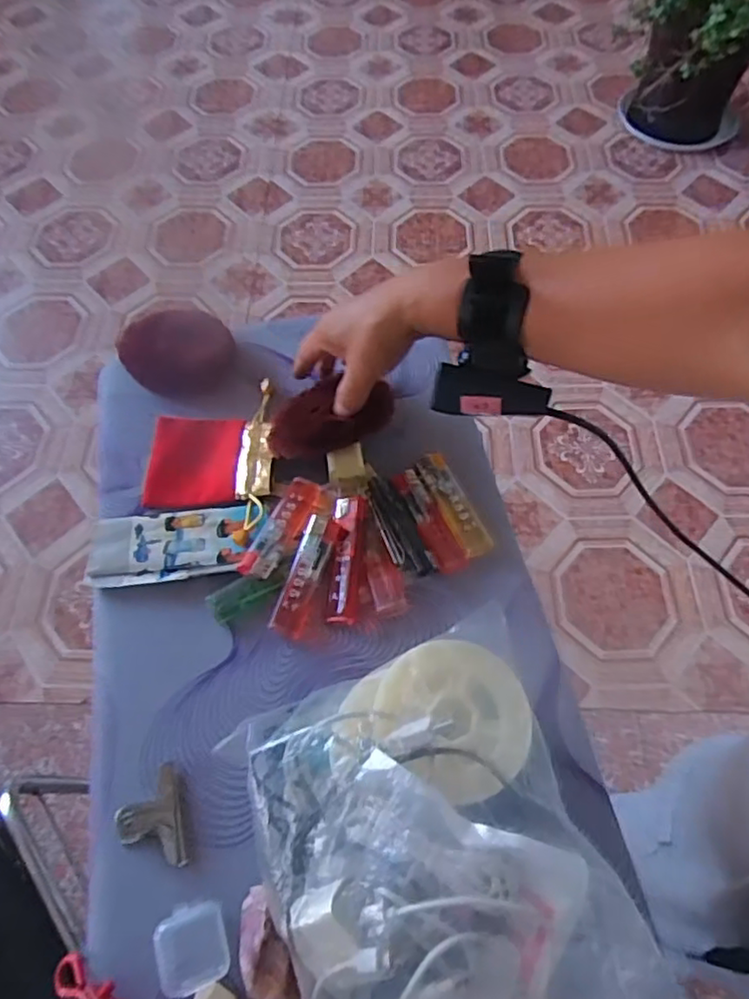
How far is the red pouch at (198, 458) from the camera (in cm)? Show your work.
Edges: (147, 463), (272, 463)
Actual span ≈ 9.4 cm
Span in the image = 272 − 147 = 125 px
Focal length ≈ 630 px
Depth = focal length × actual span ÷ span in the image = 630 × 9.4 ÷ 125 = 47.4 cm
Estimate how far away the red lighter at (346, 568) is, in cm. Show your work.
Edges: (351, 497), (342, 625)
Actual span ≈ 8.8 cm
Span in the image = √((351 − 342)² + (625 − 497)²) = 128 px
Depth = focal length × actual span ÷ span in the image = 630 × 8.8 ÷ 128 = 43.3 cm
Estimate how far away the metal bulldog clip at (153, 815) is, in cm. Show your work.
Edges: (170, 763), (170, 865)
Actual span ≈ 5.8 cm
Span in the image = 865 − 763 = 102 px
Depth = focal length × actual span ÷ span in the image = 630 × 5.8 ÷ 102 = 35.8 cm
